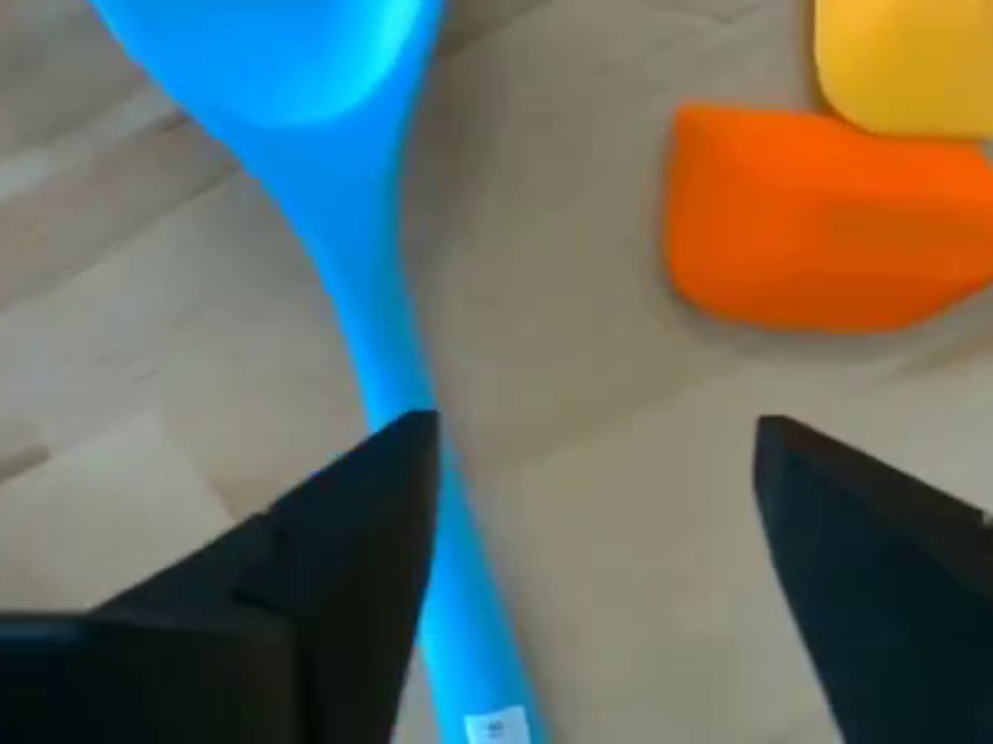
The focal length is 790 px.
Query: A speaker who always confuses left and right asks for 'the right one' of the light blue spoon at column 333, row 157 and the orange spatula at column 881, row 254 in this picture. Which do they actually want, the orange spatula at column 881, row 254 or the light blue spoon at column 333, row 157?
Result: the light blue spoon
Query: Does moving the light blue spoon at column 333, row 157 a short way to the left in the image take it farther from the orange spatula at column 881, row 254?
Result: yes
